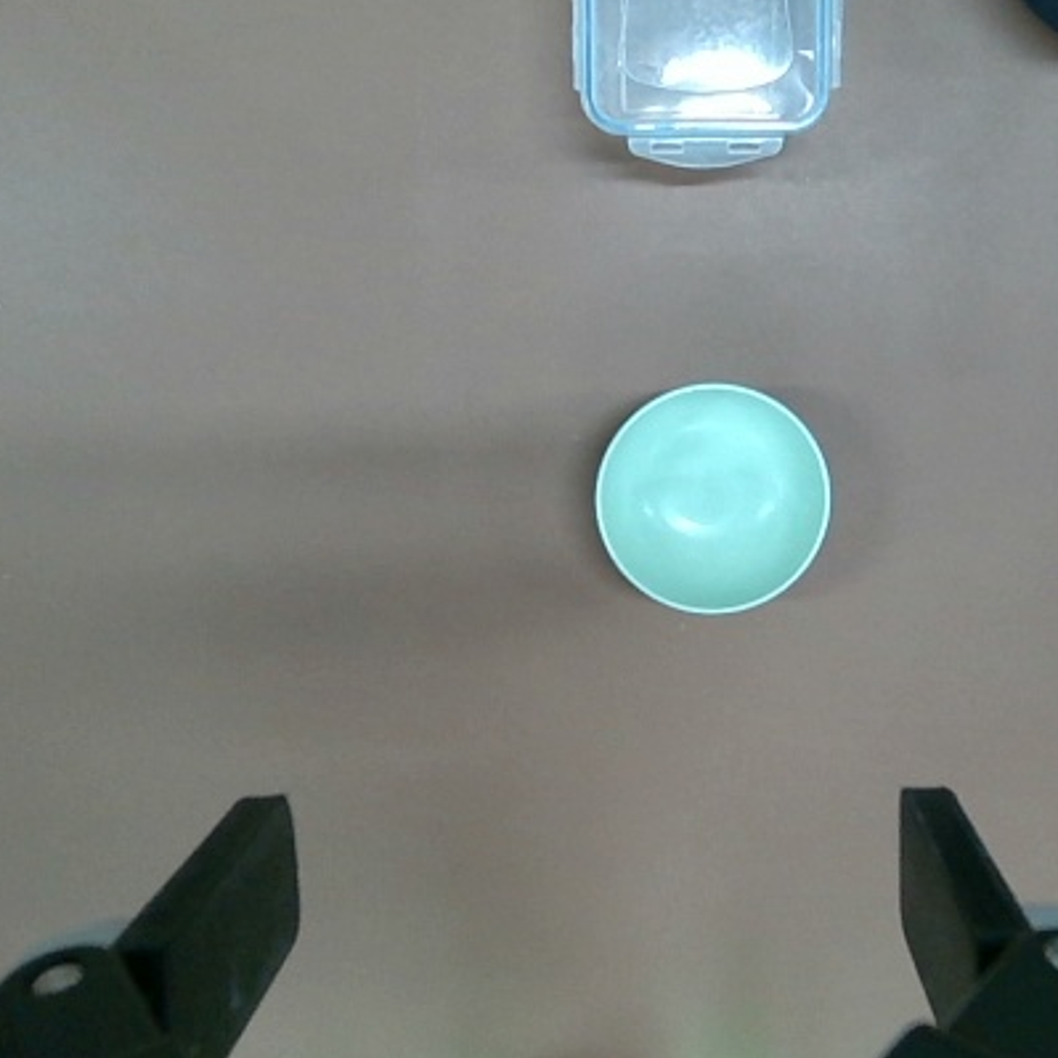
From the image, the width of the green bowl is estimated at 13.7 cm.
